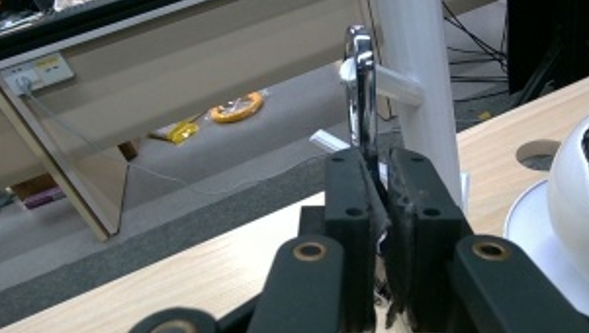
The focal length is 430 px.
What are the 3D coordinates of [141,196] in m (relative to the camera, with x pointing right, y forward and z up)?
(-0.620, 1.824, -0.124)

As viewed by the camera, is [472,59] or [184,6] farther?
[472,59]

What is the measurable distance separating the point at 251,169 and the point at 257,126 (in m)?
0.372

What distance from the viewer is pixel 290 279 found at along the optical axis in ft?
0.211

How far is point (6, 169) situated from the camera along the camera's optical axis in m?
1.422

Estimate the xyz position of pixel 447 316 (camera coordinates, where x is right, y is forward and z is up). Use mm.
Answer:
(29, 79, -29)

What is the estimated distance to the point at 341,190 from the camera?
0.289ft

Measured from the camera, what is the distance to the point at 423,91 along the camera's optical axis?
14.0 centimetres

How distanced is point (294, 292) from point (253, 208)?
150.3 cm

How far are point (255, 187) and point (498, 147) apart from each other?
1310mm

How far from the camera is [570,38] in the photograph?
117.9cm

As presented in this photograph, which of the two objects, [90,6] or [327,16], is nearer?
[90,6]

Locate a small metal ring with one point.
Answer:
(361, 85)

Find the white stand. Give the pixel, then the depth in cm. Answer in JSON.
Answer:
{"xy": [409, 34], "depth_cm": 13.2}

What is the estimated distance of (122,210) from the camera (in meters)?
1.779

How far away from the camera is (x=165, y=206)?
172.2 cm

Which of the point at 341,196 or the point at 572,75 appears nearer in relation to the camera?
the point at 341,196

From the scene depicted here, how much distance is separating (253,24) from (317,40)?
0.243m

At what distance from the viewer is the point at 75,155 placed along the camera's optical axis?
4.962 feet
